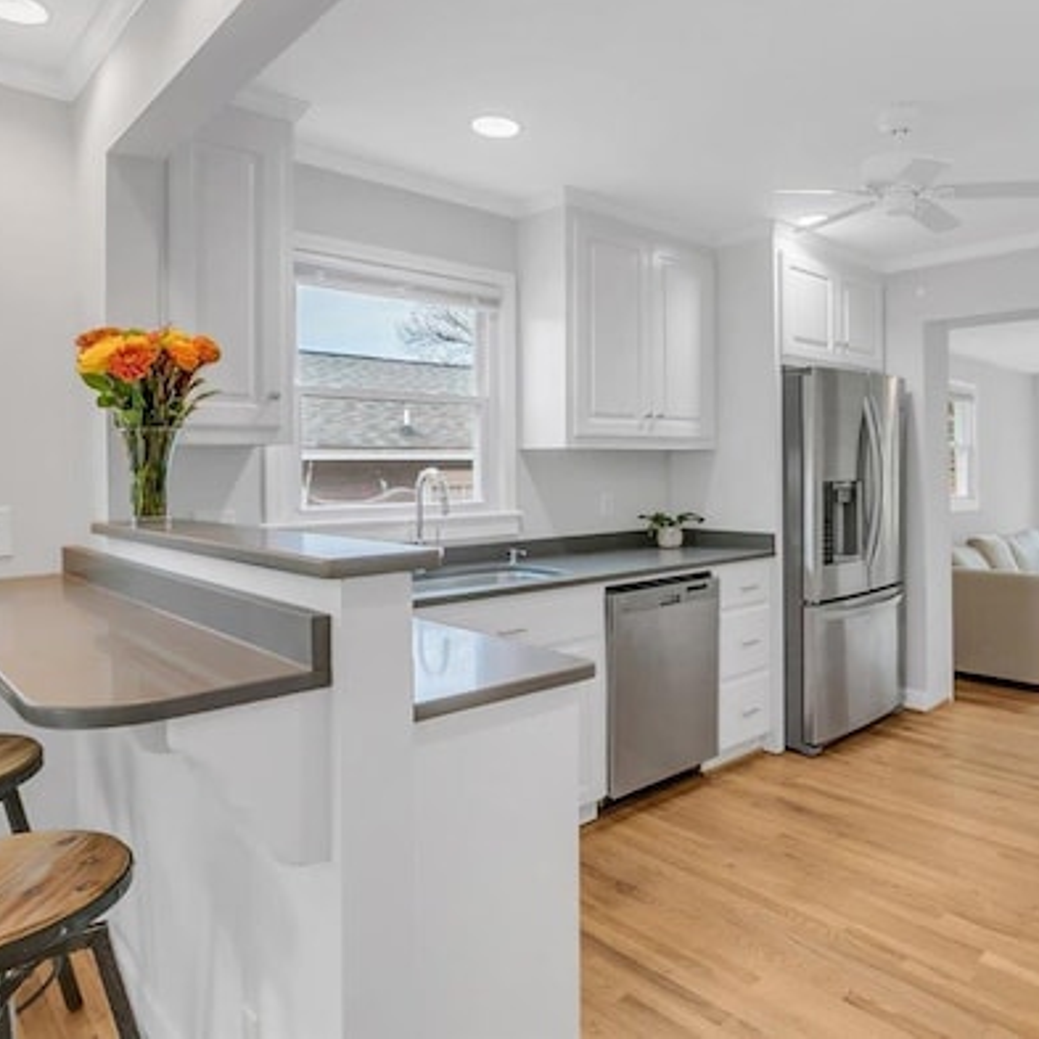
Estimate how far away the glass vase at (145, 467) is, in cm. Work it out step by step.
Edge pixels: (148, 425), (148, 522)
Real size ≈ 23.8 cm
Size in the image = 522 - 425 = 97 px
Focal length ≈ 820 px
Distance from the camera = focal length · real size / size in the image = 820 · 23.8 / 97 = 201.2 cm
